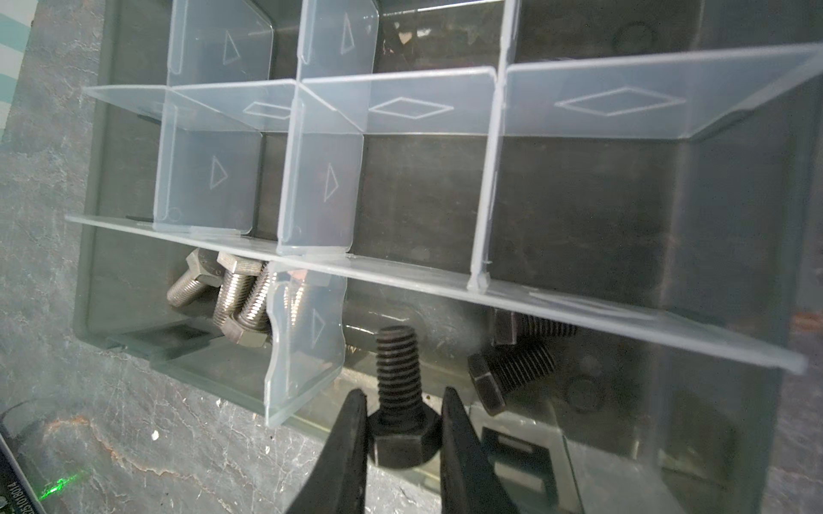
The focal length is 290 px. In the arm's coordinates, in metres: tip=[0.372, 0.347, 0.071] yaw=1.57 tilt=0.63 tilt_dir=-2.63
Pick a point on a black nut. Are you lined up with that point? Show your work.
Black nut: pixel (487, 386)
Going straight down, the gripper lands at: (400, 410)
Gap right in the image ≈ 0.025 m
Gap up in the image ≈ -0.001 m
Image right, in the arm's axes = (cos(yaw), sin(yaw)) = (cos(1.57), sin(1.57)) = (0.001, 1.000)
Image up, in the arm's axes = (-sin(yaw), cos(yaw)) = (-1.000, 0.001)
Move = gap right × image right + gap up × image up = 0.025 × (0.001, 1.000) + (-0.001) × (-1.000, 0.001) = (0.001, 0.025) m
New position = tip + move = (0.372, 0.347) + (0.001, 0.025) = (0.373, 0.372) m
Distance to move = √(0.001² + 0.025²) = 0.025 m
Lined up (within 0.02 m)? 0.025 ≥ 0.02, so no
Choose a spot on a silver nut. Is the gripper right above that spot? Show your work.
Silver nut: pixel (238, 264)
Going straight down, the gripper lands at: (400, 410)
Gap right in the image ≈ -0.107 m
Gap up in the image ≈ 0.045 m
Image right, in the arm's axes = (cos(yaw), sin(yaw)) = (cos(1.57), sin(1.57)) = (0.001, 1.000)
Image up, in the arm's axes = (-sin(yaw), cos(yaw)) = (-1.000, 0.001)
Move = gap right × image right + gap up × image up = -0.107 × (0.001, 1.000) + 0.045 × (-1.000, 0.001) = (-0.045, -0.107) m
New position = tip + move = (0.372, 0.347) + (-0.045, -0.107) = (0.327, 0.240) m
Distance to move = √((-0.045)² + (-0.107)²) = 0.116 m
Lined up (within 0.02 m)? 0.116 ≥ 0.02, so no
